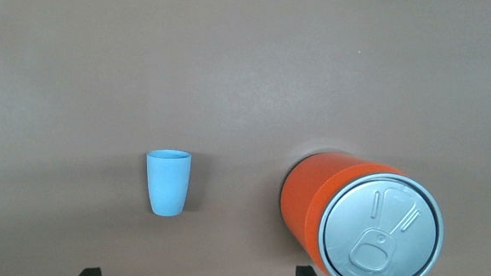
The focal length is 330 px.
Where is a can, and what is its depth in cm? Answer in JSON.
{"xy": [367, 223], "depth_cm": 42.7}
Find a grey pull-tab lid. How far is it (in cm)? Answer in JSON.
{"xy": [382, 229], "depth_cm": 42.8}
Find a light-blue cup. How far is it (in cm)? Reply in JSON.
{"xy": [169, 166], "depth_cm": 55.3}
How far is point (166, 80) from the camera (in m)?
0.60
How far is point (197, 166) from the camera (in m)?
0.62
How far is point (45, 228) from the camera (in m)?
0.62
